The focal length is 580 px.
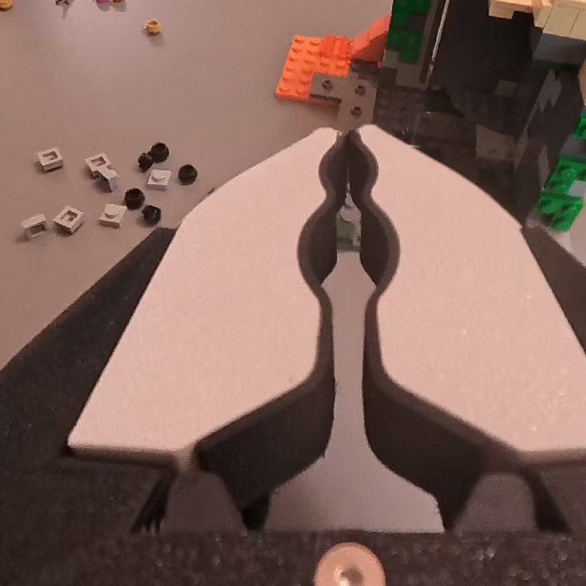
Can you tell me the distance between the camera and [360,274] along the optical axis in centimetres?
22.3

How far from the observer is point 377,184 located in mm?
103

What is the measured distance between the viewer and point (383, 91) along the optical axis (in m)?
0.266

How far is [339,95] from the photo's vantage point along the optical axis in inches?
10.36

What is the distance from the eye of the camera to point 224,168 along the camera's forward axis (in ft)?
0.816

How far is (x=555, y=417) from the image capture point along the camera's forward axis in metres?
0.069

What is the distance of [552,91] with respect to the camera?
197 mm

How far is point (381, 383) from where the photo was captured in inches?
2.90
